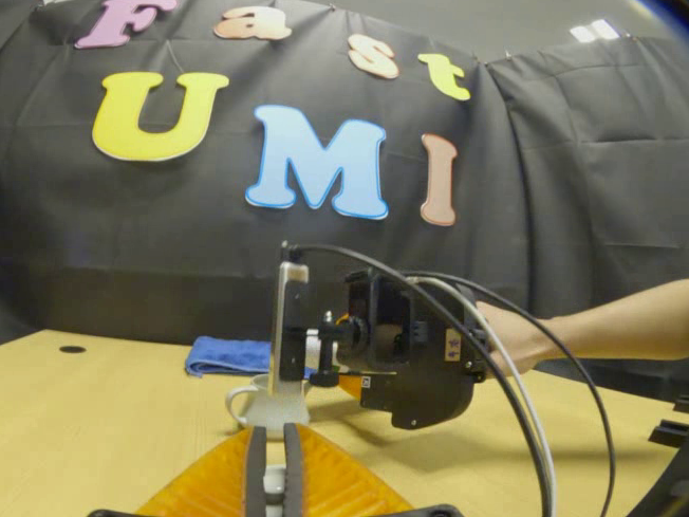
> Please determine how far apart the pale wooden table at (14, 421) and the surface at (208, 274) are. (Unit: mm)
About 580 mm.
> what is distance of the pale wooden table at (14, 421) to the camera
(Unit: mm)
About 192 mm.
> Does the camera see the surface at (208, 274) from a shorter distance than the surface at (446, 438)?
No.
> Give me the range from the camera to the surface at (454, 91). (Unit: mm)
About 1167 mm.
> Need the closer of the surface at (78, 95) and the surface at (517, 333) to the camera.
The surface at (517, 333).
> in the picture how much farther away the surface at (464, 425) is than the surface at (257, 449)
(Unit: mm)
About 321 mm.
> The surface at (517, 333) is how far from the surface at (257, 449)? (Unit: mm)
About 280 mm.
